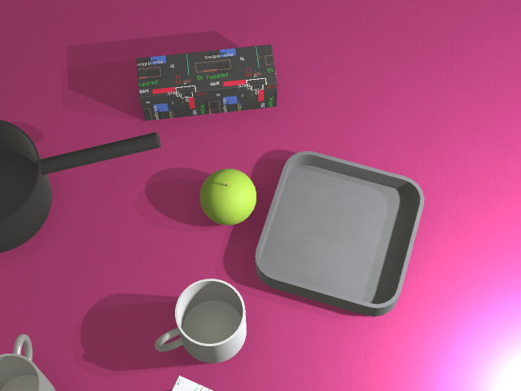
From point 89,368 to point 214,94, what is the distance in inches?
16.88

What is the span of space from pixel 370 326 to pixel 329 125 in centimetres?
31.7

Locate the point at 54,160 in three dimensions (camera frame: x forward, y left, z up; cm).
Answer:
(131.7, 28.1, 4.7)

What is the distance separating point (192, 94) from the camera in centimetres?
139.9

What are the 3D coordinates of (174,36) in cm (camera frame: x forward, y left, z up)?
(151.8, 13.5, 25.1)

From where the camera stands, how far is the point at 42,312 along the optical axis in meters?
1.33

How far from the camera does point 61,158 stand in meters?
1.32

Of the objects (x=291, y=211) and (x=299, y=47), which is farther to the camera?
(x=299, y=47)

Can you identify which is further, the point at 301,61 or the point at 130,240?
the point at 301,61

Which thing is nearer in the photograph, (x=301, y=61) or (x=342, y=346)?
(x=342, y=346)

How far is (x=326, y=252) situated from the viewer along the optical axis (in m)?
1.36

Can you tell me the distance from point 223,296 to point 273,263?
0.304 feet

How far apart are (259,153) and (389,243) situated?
0.23 m

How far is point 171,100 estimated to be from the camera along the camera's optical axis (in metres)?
1.41

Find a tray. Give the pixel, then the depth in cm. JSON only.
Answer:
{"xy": [339, 233], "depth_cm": 137.3}

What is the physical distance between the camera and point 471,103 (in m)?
1.46

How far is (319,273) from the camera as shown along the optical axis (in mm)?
1349

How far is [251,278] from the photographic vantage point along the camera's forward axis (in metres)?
1.35
